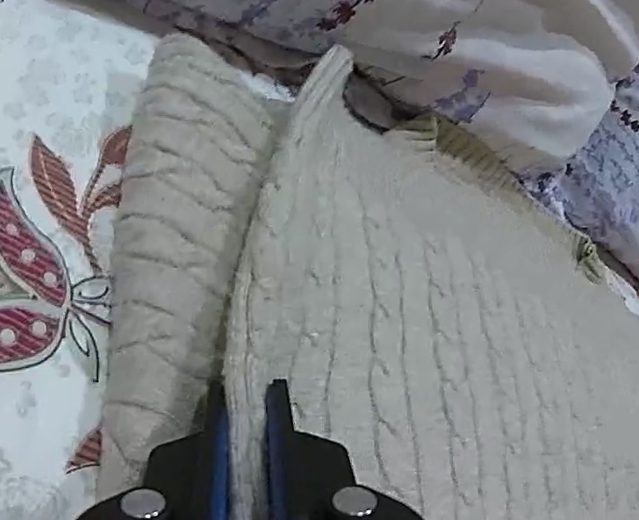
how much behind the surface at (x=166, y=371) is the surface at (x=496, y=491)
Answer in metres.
0.036
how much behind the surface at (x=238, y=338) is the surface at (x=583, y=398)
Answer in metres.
0.104
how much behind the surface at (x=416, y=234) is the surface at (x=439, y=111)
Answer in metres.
0.063
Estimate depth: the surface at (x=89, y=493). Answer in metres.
0.105
